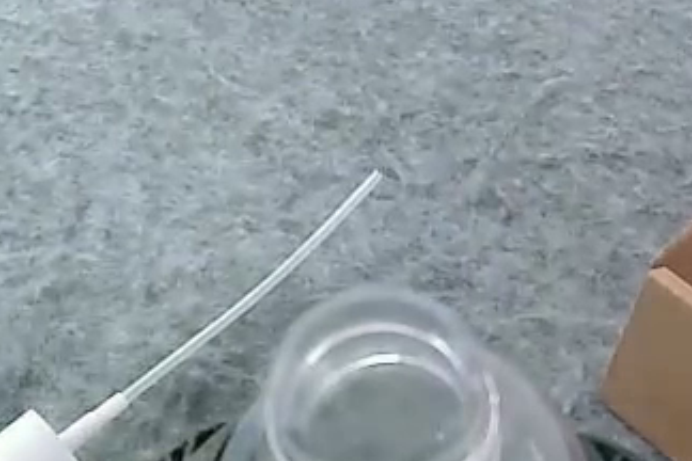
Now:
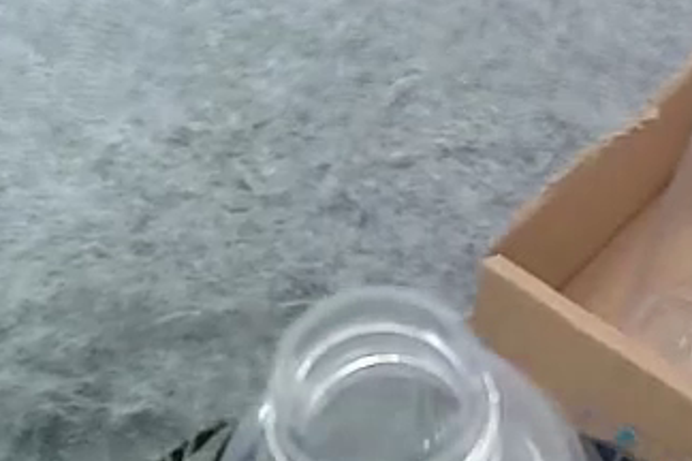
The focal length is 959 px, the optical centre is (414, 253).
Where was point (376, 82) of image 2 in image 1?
[525, 80]
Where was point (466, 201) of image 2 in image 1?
[613, 208]
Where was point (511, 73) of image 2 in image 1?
[661, 82]
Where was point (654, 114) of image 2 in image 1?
out of view
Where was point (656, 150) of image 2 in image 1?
out of view
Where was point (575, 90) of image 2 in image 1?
out of view
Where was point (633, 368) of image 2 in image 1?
out of view
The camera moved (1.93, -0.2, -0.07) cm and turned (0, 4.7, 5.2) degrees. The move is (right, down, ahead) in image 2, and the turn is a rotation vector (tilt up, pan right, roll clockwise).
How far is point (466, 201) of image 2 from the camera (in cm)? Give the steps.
In image 1: (613, 208)
Lens distortion: small
Corrected for the turn = (613, 208) rotated by (0, -4.7, -5.2) degrees = (527, 195)
Parallax in x = 527 − 466 = 61 px
Pixels from centre = 527 − 414 = 113 px
Depth = (focal length × move right − pixels from centre × move ahead) / parallax = (959 × 1.93 − 113 × (-0.07)) / 61 = (1850.87 − (-7.91)) / 61 = 1858.78 / 61 = 30.5 cm
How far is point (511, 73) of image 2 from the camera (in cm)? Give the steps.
In image 1: (661, 82)
Lens distortion: small
Corrected for the turn = (661, 82) rotated by (0, -4.7, -5.2) degrees = (563, 67)
Parallax in x = 563 − 511 = 52 px
Pixels from centre = 563 − 414 = 149 px
Depth = (focal length × move right − pixels from centre × move ahead) / parallax = (959 × 1.93 − 149 × (-0.07)) / 52 = (1850.87 − (-10.43)) / 52 = 1861.3 / 52 = 35.8 cm
